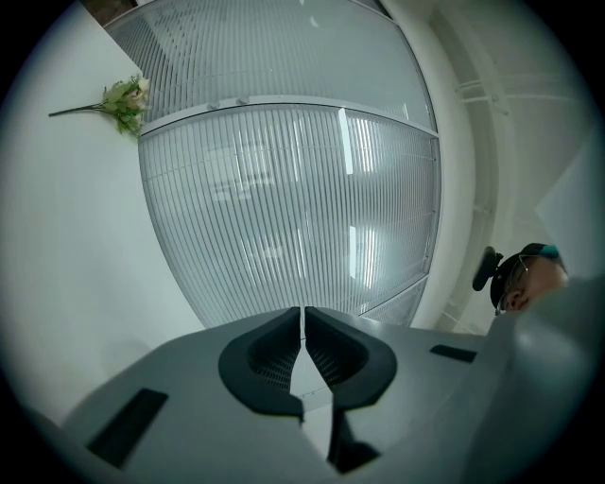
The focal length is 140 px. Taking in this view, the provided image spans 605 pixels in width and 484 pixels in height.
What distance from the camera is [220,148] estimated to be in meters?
0.372

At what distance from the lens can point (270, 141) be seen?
1.349 ft

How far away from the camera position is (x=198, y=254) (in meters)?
0.443

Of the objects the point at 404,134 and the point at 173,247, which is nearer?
the point at 173,247

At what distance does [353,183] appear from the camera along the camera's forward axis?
0.546 metres

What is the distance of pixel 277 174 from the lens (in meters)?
0.452

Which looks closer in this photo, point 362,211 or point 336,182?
point 336,182

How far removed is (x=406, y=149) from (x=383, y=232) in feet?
1.526

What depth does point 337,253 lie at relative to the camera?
621mm

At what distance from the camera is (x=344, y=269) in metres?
0.661

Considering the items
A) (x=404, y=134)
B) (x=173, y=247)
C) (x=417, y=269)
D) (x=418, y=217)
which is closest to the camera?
(x=173, y=247)

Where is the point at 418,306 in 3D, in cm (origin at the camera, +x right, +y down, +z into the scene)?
(112.5, 65.4, 109.0)

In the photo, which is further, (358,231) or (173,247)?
(358,231)

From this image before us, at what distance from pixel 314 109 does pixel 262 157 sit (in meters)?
0.269

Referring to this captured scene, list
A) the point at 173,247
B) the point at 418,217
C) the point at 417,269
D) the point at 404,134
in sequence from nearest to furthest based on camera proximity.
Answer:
the point at 173,247
the point at 404,134
the point at 418,217
the point at 417,269

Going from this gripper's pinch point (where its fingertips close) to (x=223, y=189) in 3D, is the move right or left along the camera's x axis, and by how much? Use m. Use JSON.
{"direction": "left", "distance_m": 0.264}

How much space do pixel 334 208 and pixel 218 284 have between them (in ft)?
1.780

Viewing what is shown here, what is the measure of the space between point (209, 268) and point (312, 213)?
44.0cm

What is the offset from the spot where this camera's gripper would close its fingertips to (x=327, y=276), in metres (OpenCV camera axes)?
(0.106, 0.116, 0.529)

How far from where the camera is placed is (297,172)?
47.0 cm

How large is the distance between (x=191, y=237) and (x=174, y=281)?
7.39 inches

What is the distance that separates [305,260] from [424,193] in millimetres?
866

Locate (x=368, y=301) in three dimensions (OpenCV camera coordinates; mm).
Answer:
(405, 380, 799)

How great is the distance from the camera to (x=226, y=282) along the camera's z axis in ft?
1.648

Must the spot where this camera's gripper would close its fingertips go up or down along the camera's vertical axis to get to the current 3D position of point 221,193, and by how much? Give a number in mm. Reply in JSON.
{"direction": "up", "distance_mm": 205}

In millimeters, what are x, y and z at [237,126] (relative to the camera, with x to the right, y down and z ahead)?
(-209, -367, 364)

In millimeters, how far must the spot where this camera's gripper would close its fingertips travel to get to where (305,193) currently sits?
450
